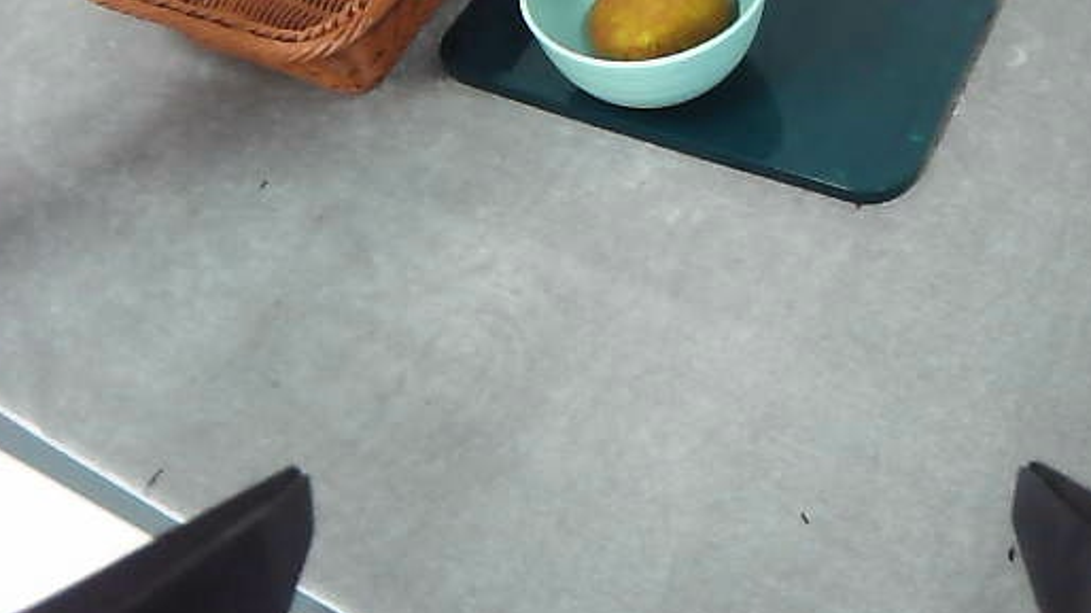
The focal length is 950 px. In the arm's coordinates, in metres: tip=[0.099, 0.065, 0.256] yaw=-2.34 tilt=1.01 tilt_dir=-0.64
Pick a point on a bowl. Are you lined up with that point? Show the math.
Bowl: at (646, 79)
Spot straight below the gripper: below the image
Offset right in the image ≈ -0.044 m
Offset up in the image ≈ 0.276 m
Image right, in the arm's axes = (cos(yaw), sin(yaw)) = (cos(-2.34), sin(-2.34)) = (-0.696, -0.718)
Image up, in the arm's axes = (-sin(yaw), cos(yaw)) = (0.718, -0.696)
Move = offset right × image right + offset up × image up = -0.044 × (-0.696, -0.718) + 0.276 × (0.718, -0.696) = (0.229, -0.161) m
New position = tip + move = (0.099, 0.065) + (0.229, -0.161) = (0.328, -0.096) m
Length of the move = √(0.229² + (-0.161)²) = 0.280 m
Lined up (within 0.02 m)? 0.280 ≥ 0.02, so no
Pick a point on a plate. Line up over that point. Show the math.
Plate: at (879, 56)
Spot straight below the gripper: below the image
Offset right in the image ≈ 0.065 m
Offset up in the image ≈ 0.322 m
Image right, in the arm's axes = (cos(yaw), sin(yaw)) = (cos(-2.34), sin(-2.34)) = (-0.696, -0.718)
Image up, in the arm's axes = (-sin(yaw), cos(yaw)) = (0.718, -0.696)
Move = offset right × image right + offset up × image up = 0.065 × (-0.696, -0.718) + 0.322 × (0.718, -0.696) = (0.186, -0.271) m
New position = tip + move = (0.099, 0.065) + (0.186, -0.271) = (0.285, -0.206) m
Length of the move = √(0.186² + (-0.271)²) = 0.329 m
Lined up already (within 0.02 m)? 0.329 ≥ 0.02, so no
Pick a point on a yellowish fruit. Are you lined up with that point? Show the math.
Yellowish fruit: at (659, 9)
Spot straight below the gripper: below the image
Offset right in the image ≈ -0.039 m
Offset up in the image ≈ 0.322 m
Image right, in the arm's axes = (cos(yaw), sin(yaw)) = (cos(-2.34), sin(-2.34)) = (-0.696, -0.718)
Image up, in the arm's axes = (-sin(yaw), cos(yaw)) = (0.718, -0.696)
Move = offset right × image right + offset up × image up = -0.039 × (-0.696, -0.718) + 0.322 × (0.718, -0.696) = (0.258, -0.196) m
New position = tip + move = (0.099, 0.065) + (0.258, -0.196) = (0.357, -0.131) m
Length of the move = √(0.258² + (-0.196)²) = 0.324 m
Lined up (within 0.02 m)? 0.324 ≥ 0.02, so no
